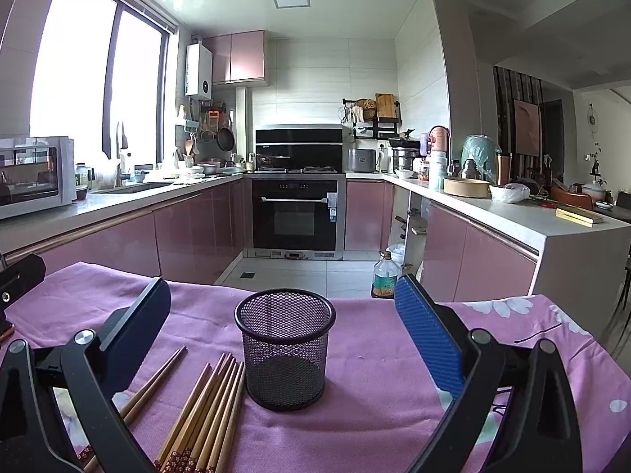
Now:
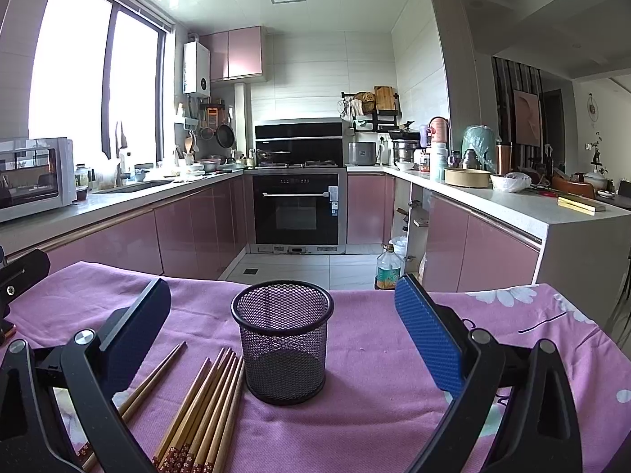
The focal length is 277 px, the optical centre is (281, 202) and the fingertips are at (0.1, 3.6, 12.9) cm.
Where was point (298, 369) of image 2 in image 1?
[299, 377]
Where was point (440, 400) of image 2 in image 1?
[437, 408]
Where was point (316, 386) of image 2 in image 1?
[315, 393]
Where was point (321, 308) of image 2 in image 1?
[322, 317]
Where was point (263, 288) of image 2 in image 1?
[266, 296]
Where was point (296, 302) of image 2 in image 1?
[297, 310]
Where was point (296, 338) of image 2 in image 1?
[299, 346]
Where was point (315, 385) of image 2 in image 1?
[315, 392]
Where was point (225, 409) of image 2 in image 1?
[226, 414]
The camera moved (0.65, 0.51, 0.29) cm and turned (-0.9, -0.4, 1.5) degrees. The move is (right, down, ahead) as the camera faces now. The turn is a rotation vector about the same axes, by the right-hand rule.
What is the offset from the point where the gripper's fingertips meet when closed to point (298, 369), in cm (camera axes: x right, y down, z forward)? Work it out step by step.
In image 1: (299, 377)
Lens distortion: too large to triangulate
Depth by eye: about 19.9 cm
Right of the camera: about 1.4 cm
Down from the camera: about 13.9 cm
Offset = (right, down, depth) - fingertips = (1.4, 13.9, 19.9) - (0.1, 3.6, 12.9) = (1.3, 10.3, 7.0) cm
Between the fingers? no
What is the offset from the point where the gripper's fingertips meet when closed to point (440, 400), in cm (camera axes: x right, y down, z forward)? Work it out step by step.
In image 1: (437, 408)
Lens distortion: too large to triangulate
Depth by eye: about 17.3 cm
Right of the camera: about 14.7 cm
Down from the camera: about 18.2 cm
Offset = (right, down, depth) - fingertips = (14.7, 18.2, 17.3) - (0.1, 3.6, 12.9) = (14.6, 14.6, 4.4) cm
Between the fingers? no
